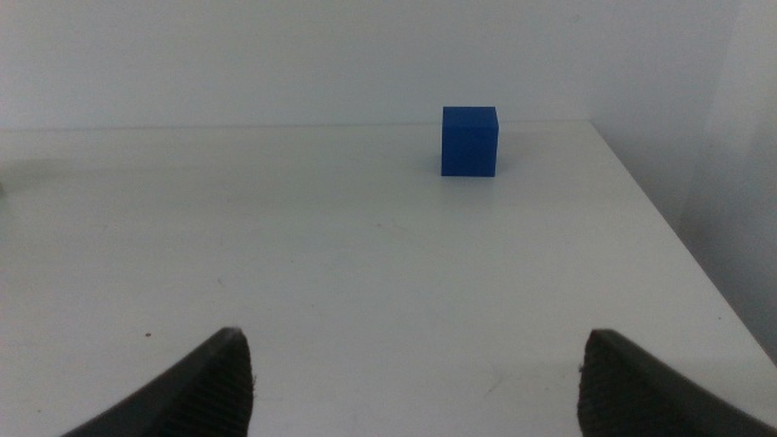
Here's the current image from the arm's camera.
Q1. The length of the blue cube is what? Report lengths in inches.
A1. 2.7 in.

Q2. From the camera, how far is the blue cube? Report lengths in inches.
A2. Roughly 19.6 in.

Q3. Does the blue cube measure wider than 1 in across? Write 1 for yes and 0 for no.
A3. 1

